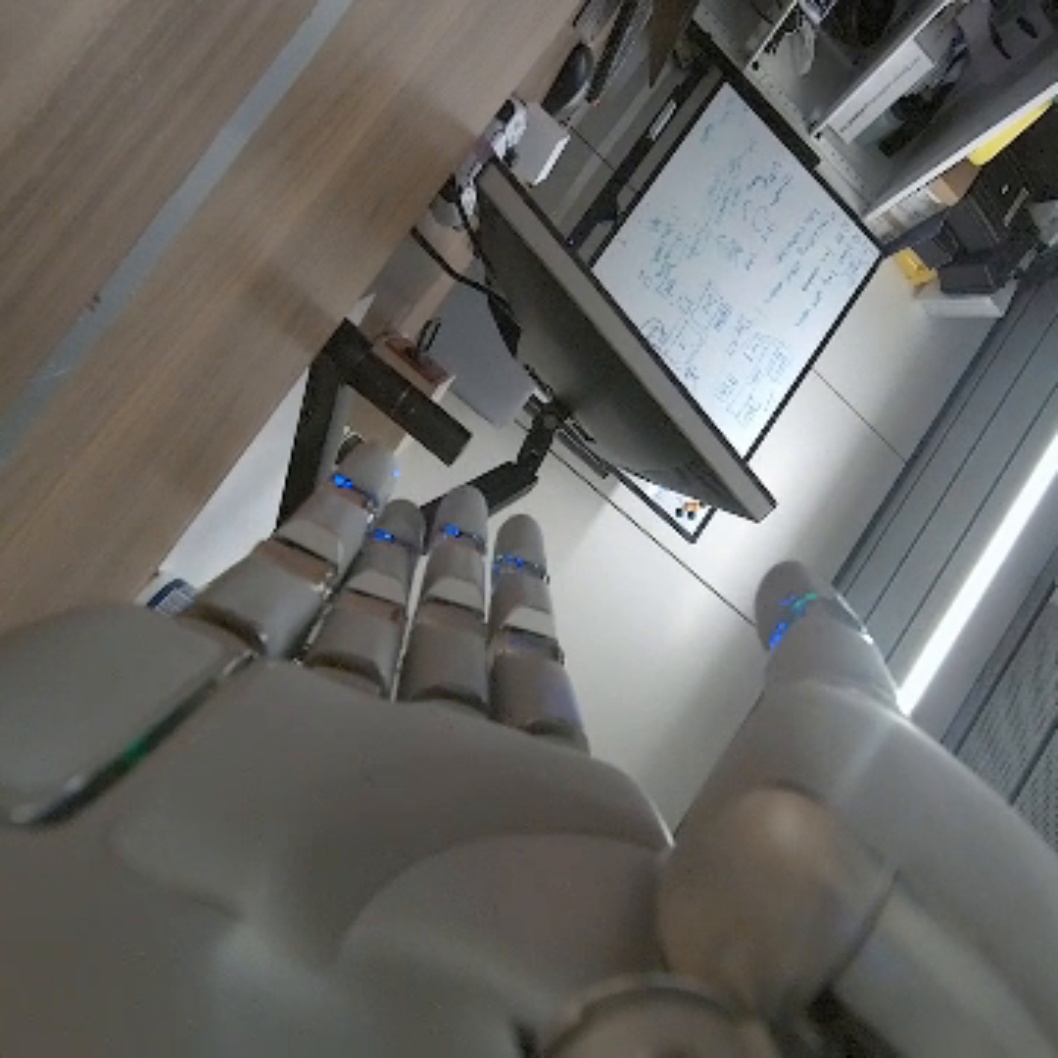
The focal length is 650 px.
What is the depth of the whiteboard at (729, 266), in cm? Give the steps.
Actual size ≈ 74.2 cm
Edge pixels: (638, 200), (826, 336)
Size in the image = sqrt((826 - 638)^2 + (336 - 200)^2) = 232 px
Distance from the camera = focal length * actual size / size in the image = 650 * 74.2 / 232 = 207.9 cm
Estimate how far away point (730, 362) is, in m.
2.098
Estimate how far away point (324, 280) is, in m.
0.410
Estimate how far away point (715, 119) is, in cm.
203.4
